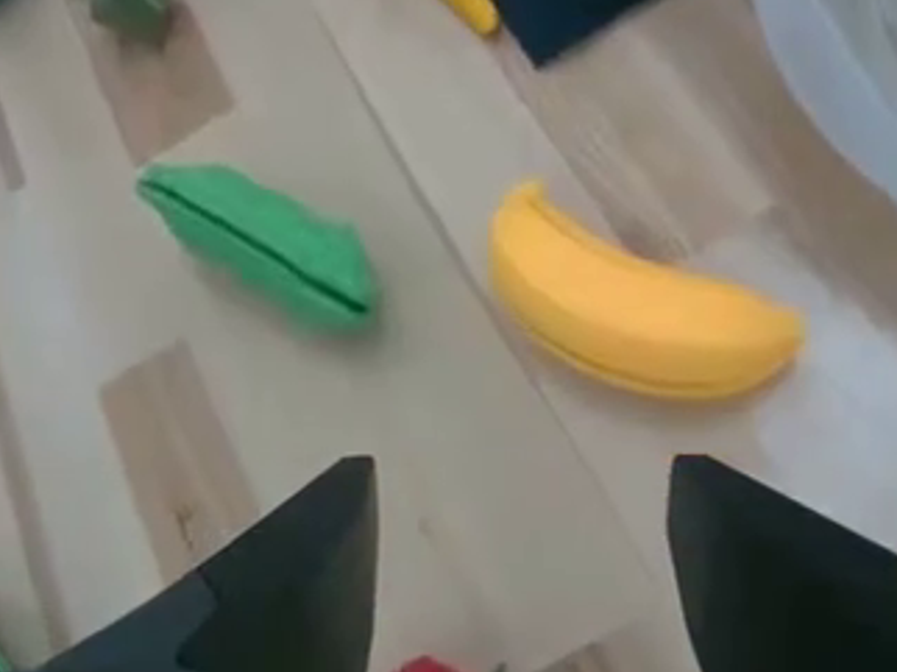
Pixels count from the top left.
After trading the spots of the green pea pod at <263, 243> and the yellow banana at <639, 322>, which way would the yellow banana at <639, 322> have moved in the picture, left or right?
Answer: left
In pixel coordinates, is x of the yellow banana at <639, 322> minus x of the green pea pod at <263, 243> positive or negative?
Answer: positive
